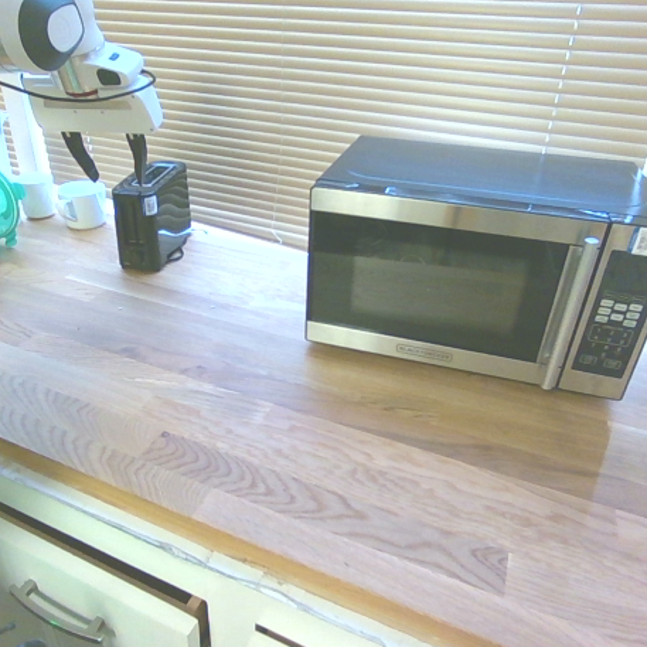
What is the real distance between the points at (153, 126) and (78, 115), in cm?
11.5
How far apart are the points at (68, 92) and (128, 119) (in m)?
0.086
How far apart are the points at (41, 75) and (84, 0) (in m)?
0.147
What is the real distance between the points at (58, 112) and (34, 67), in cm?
17.5
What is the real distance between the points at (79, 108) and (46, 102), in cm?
5.4
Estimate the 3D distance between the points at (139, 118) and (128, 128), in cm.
2.8
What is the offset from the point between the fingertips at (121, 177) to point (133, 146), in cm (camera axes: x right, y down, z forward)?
3.8, -3.2, -6.5
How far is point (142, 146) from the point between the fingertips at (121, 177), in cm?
8.6
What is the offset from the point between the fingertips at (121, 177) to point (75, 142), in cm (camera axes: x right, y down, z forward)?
-5.6, -4.3, -5.1
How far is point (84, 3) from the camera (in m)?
0.703
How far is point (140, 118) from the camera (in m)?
0.805
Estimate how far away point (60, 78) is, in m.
0.755
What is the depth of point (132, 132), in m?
0.834
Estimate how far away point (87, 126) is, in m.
0.834
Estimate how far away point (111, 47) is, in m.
0.769
